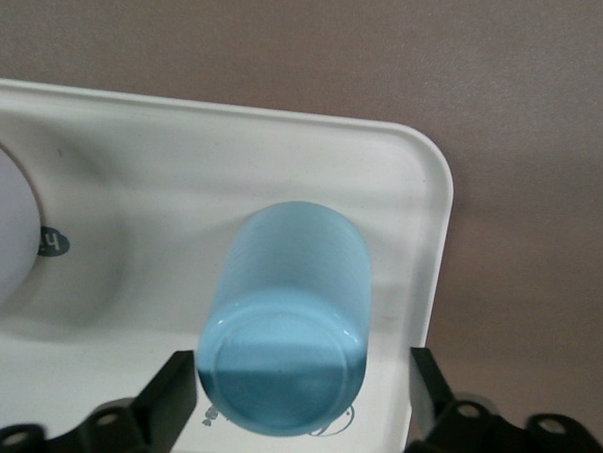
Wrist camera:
Using the camera on my hand, how far up or down is the cup from where I point in centimetres? -> 3.4 up
How much do the fingers need to go left or right to get in line with the cup in centimetres? -> 0.2 left
